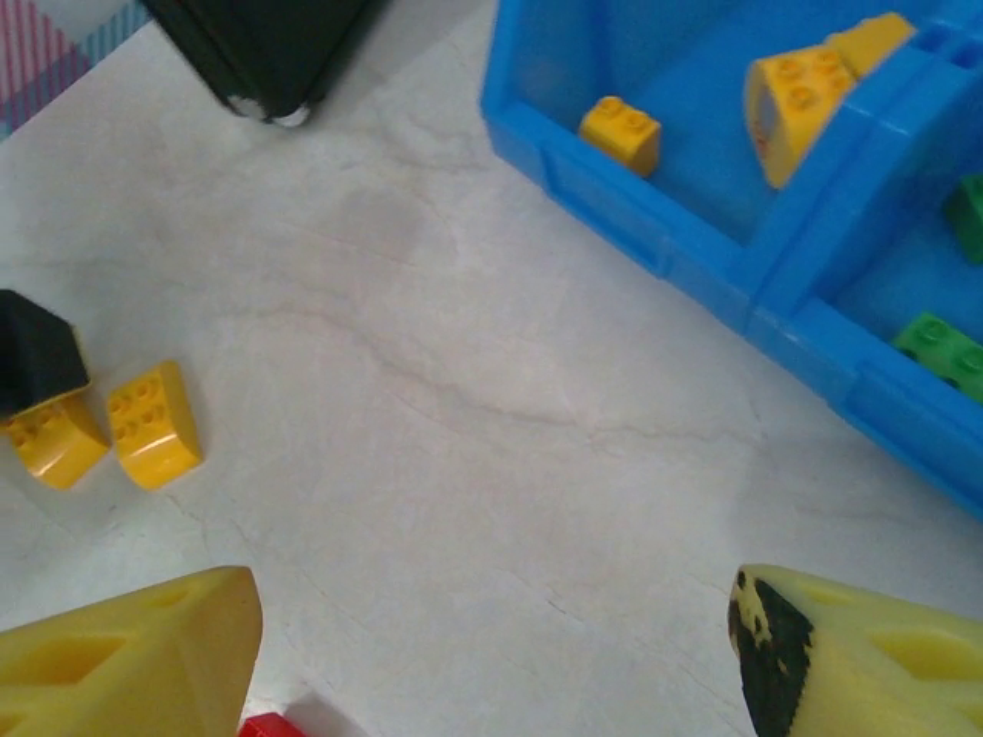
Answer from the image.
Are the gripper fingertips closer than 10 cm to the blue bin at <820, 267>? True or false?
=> False.
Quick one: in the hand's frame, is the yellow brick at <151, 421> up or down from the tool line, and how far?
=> The up/down move of the end effector in its own frame that lines it up with the yellow brick at <151, 421> is 7.9 cm down.
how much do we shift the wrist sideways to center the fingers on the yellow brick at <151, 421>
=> For the fingers to line up with the yellow brick at <151, 421>, the hand should shift 16.5 cm left.
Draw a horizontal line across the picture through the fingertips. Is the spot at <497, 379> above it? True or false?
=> True.
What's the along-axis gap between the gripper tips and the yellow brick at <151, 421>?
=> For the fingertips to be even with the yellow brick at <151, 421>, the arm must advance 18.3 cm.
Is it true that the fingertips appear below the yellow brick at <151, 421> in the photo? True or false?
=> True.
